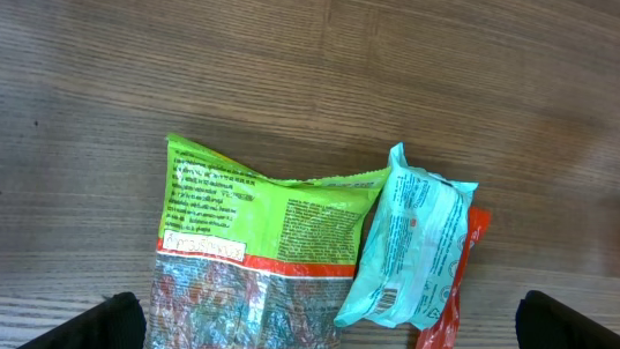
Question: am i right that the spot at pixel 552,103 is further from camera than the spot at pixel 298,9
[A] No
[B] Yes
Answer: B

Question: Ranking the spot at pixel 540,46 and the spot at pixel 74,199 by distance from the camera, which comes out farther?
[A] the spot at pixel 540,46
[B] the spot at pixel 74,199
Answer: A

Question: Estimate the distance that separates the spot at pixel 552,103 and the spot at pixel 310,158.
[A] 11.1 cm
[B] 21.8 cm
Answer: B

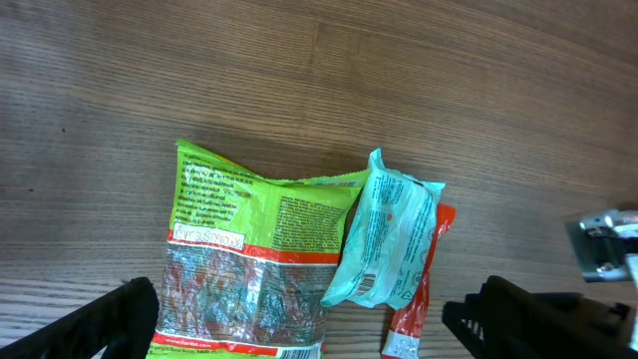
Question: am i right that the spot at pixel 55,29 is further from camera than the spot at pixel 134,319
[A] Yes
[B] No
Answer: A

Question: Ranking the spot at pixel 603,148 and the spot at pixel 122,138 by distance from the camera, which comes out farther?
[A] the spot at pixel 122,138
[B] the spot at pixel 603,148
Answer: B

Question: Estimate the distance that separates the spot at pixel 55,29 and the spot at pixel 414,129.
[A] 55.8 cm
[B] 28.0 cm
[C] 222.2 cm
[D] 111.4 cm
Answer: B

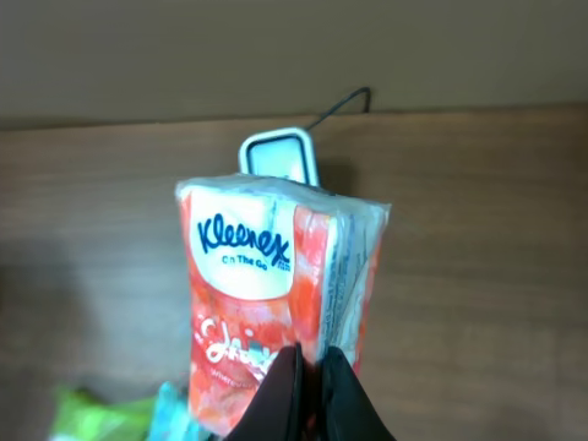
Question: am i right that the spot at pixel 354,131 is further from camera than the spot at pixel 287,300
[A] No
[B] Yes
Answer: B

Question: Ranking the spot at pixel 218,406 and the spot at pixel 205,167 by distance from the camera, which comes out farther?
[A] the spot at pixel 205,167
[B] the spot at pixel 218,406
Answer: A

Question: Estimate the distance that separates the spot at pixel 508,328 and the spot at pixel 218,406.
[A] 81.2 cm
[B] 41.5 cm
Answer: B

